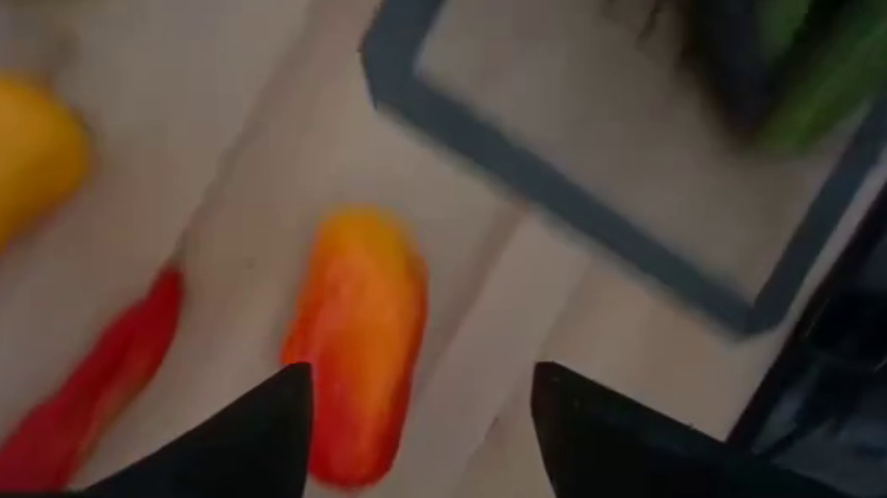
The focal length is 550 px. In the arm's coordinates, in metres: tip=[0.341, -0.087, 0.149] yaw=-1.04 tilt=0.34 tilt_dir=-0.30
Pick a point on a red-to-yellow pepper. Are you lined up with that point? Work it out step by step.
Red-to-yellow pepper: pixel (361, 322)
Where the gripper would land: (335, 310)
Offset right in the picture ~ 0.009 m
Offset up in the picture ~ -0.004 m
Picture right, in the arm's axes = (cos(yaw), sin(yaw)) = (cos(-1.04), sin(-1.04)) = (0.506, -0.862)
Picture up, in the arm's axes = (-sin(yaw), cos(yaw)) = (0.862, 0.506)
Move = offset right * picture right + offset up * picture up = 0.009 * (0.506, -0.862) + (-0.004) * (0.862, 0.506) = (0.001, -0.010) m
New position = tip + move = (0.341, -0.087) + (0.001, -0.010) = (0.342, -0.097) m
Length of the move = sqrt(0.001**2 + (-0.010)**2) = 0.010 m
Lined up (within 0.02 m)? 0.010 < 0.02, so yes
